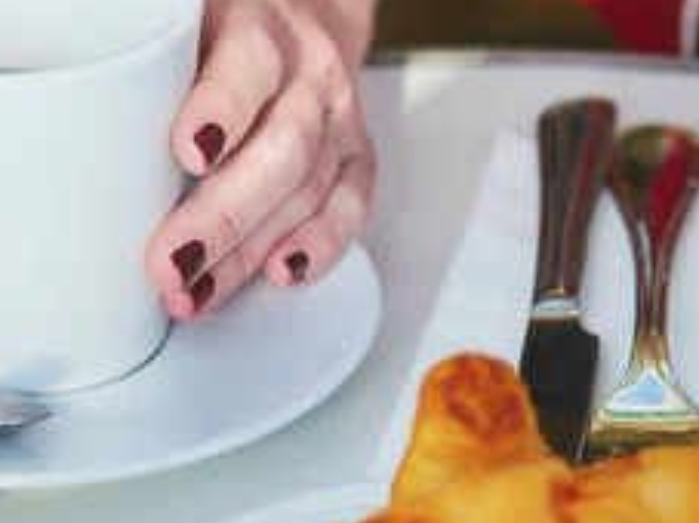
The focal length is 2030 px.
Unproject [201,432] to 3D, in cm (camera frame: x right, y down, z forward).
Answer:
(-5, 6, 67)

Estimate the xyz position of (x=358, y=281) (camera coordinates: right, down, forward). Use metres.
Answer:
(0.00, 0.01, 0.77)

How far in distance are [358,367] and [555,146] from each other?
0.17 m

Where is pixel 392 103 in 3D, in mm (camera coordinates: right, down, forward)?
(20, -73, 946)

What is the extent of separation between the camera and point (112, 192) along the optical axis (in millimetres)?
679

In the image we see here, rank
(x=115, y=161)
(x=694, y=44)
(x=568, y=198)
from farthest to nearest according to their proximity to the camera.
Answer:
(x=694, y=44), (x=568, y=198), (x=115, y=161)

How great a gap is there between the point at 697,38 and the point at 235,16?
1.40ft

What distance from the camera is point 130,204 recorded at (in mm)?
689

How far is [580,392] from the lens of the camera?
695 mm

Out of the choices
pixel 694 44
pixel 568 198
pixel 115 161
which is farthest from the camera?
pixel 694 44

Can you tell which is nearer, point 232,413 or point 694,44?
point 232,413

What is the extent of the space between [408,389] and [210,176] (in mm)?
102

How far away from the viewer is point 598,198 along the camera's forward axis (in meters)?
0.84

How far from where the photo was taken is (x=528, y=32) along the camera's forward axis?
2.43m

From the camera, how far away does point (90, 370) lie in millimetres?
712

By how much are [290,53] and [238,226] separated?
10 centimetres

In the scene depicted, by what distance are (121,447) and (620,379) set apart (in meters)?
0.17

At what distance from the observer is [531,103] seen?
0.94 metres

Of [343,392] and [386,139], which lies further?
[386,139]

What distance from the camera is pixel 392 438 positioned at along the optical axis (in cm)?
69

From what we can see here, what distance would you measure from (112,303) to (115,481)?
0.20 feet

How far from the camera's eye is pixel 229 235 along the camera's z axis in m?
0.71
